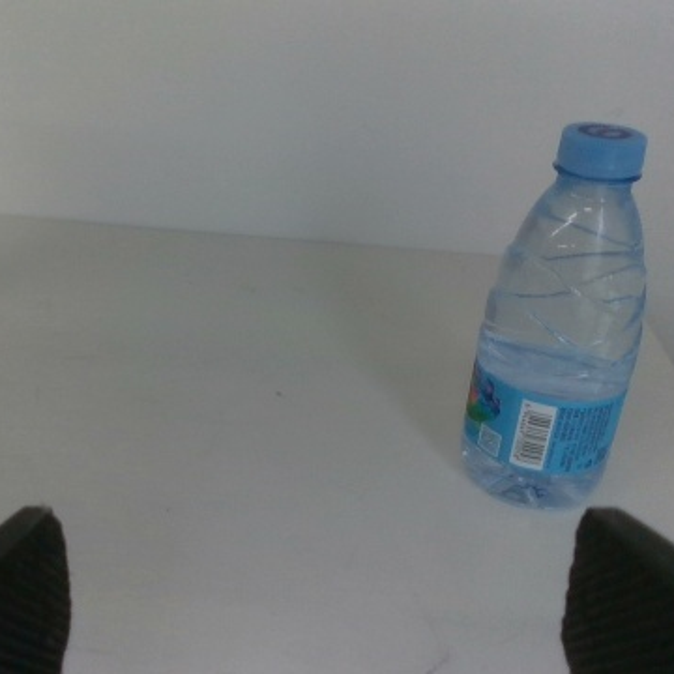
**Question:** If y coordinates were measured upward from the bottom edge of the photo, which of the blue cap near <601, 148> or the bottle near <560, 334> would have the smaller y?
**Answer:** the bottle

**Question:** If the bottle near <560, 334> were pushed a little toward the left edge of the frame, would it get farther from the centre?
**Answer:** no

